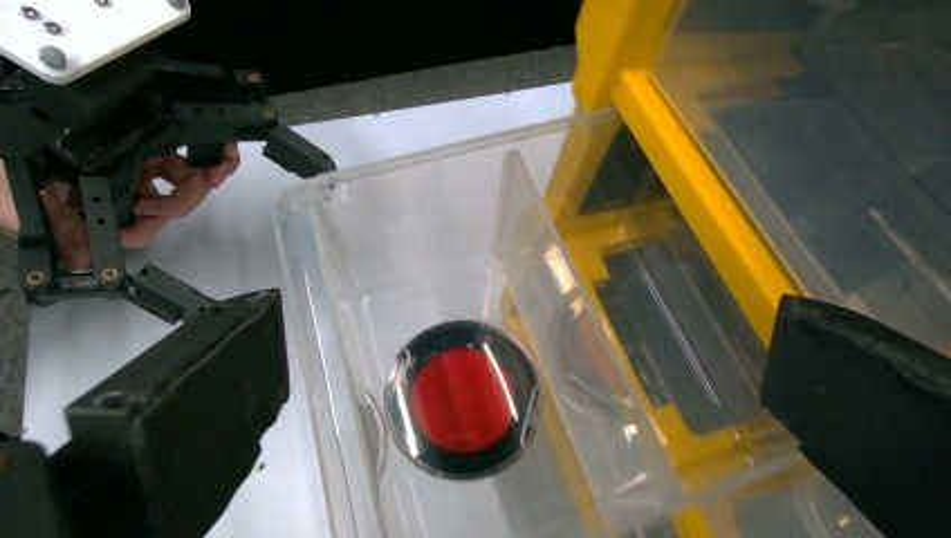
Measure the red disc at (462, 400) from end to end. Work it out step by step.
Physical size ≈ 3.9 cm
Edges: (462, 348), (462, 451)
Apparent size = 451 - 348 = 103 px
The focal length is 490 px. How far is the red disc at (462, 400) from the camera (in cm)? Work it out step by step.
Distance from the camera = focal length · physical size / apparent size = 490 · 3.9 / 103 = 18.6 cm
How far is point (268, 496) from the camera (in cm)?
27.9
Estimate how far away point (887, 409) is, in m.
0.066
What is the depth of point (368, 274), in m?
0.205
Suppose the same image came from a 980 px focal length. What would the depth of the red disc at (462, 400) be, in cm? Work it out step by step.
Distance from the camera = focal length · physical size / apparent size = 980 · 3.9 / 103 = 37.1 cm
